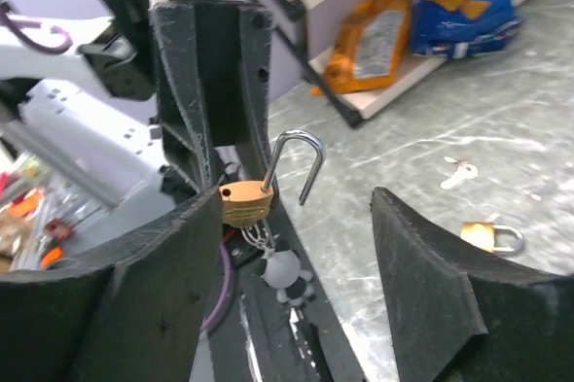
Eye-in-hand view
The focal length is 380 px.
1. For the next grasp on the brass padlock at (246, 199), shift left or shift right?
Left
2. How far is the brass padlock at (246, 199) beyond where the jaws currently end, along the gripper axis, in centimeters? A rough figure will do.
3 cm
